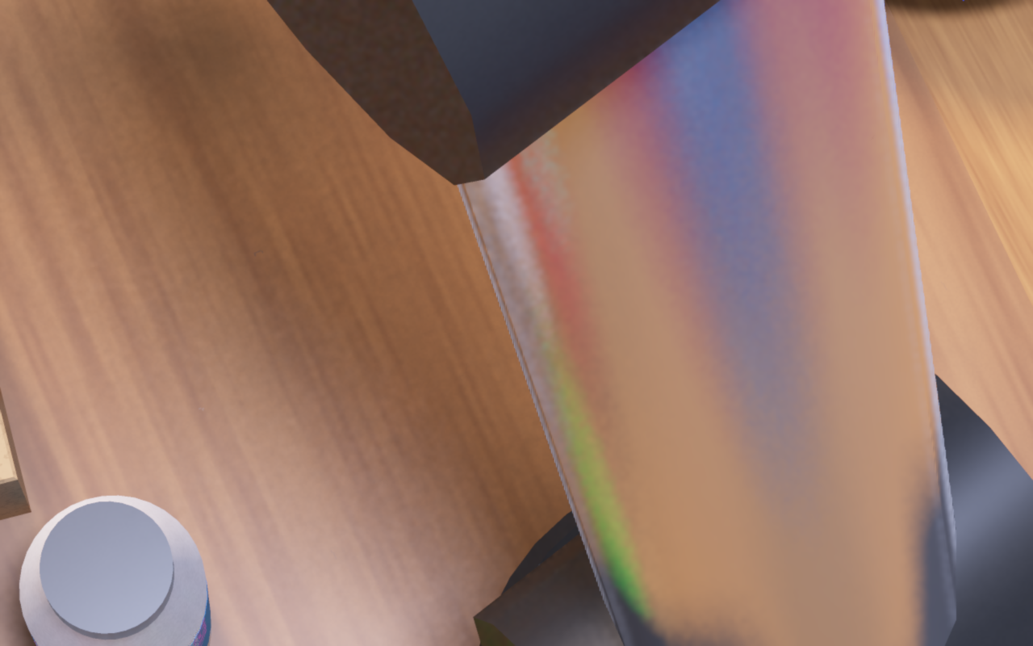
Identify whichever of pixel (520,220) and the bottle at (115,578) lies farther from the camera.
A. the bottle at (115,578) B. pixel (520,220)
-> A
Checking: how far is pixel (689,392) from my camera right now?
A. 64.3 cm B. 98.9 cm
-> A
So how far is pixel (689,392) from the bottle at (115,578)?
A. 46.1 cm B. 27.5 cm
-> B
